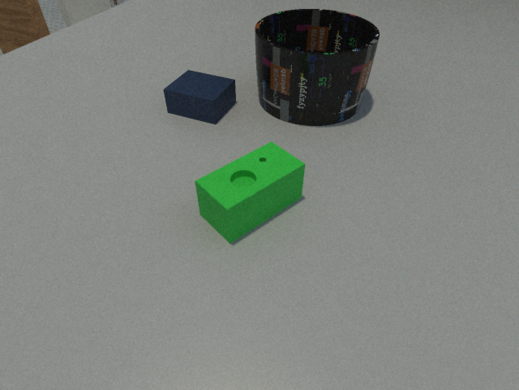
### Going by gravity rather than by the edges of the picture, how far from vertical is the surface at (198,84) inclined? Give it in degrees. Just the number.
90

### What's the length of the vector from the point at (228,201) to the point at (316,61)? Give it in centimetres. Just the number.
16.6

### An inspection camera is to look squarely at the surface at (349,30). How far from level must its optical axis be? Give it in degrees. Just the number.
2

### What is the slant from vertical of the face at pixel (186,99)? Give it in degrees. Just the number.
1

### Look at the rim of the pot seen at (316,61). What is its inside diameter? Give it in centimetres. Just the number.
11.7

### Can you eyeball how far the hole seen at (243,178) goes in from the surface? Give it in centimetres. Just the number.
0.6

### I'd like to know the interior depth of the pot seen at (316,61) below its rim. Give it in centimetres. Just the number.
7.1

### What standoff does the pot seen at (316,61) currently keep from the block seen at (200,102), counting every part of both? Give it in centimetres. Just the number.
2.4

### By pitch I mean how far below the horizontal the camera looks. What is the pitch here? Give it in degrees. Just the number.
44

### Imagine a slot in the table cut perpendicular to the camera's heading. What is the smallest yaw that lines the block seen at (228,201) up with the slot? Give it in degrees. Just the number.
41

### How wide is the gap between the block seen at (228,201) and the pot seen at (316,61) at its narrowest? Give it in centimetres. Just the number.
8.3

